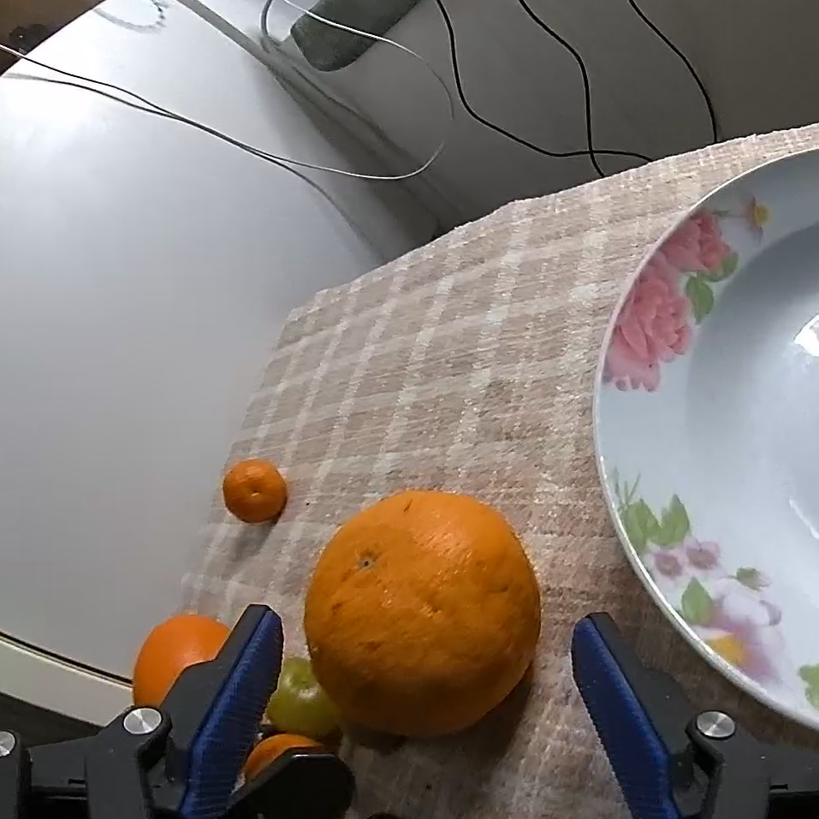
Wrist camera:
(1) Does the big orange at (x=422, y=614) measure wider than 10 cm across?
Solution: Nope
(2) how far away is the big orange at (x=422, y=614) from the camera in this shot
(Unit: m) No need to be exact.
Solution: ~0.13 m
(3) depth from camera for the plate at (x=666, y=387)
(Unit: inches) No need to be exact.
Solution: ~5 in
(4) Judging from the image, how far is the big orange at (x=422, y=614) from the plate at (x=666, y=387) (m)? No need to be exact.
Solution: ~0.09 m
